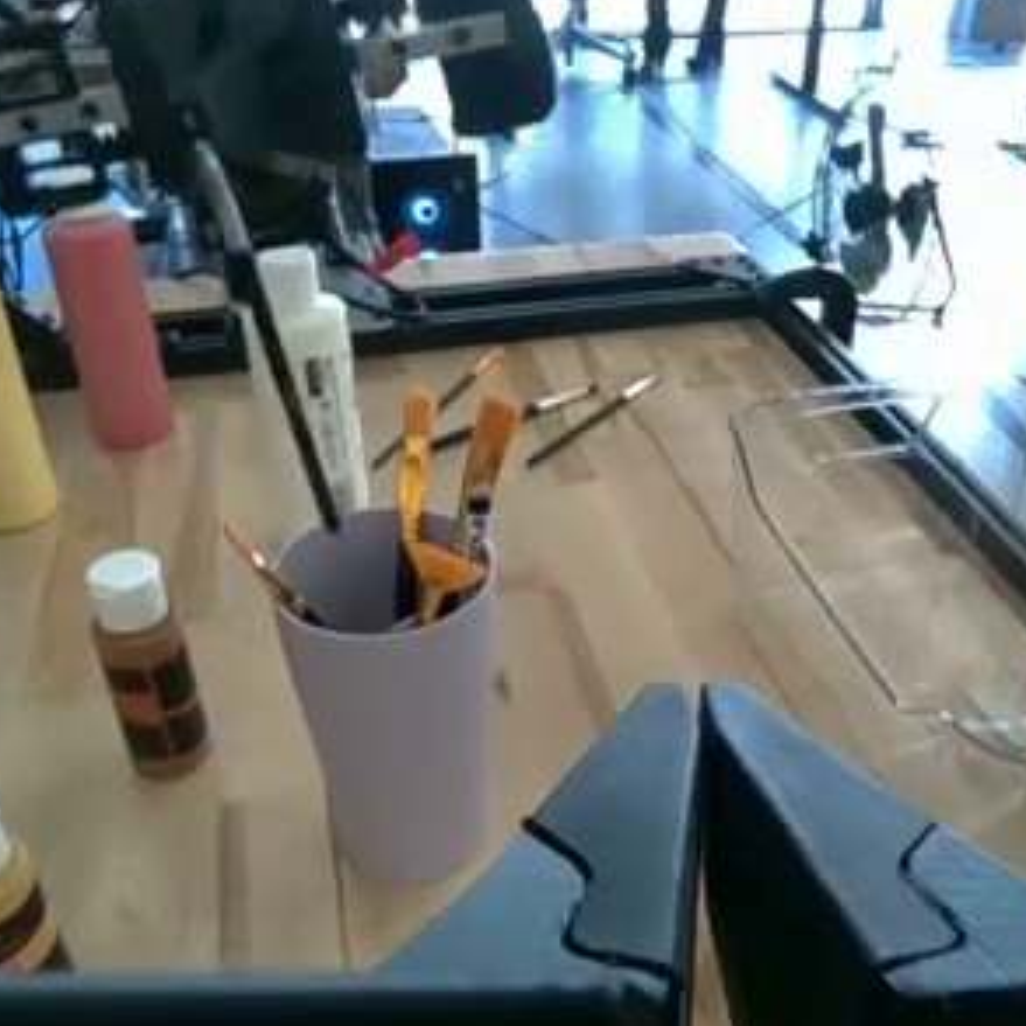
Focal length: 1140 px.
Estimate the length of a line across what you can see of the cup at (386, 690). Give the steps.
Real size: about 14.4 cm
Opposite edges: (386, 509), (386, 880)
Size in pixels = 880 - 509 = 371 px
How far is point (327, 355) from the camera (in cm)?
53.3
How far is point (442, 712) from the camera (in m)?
0.396
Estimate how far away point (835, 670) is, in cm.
54.4
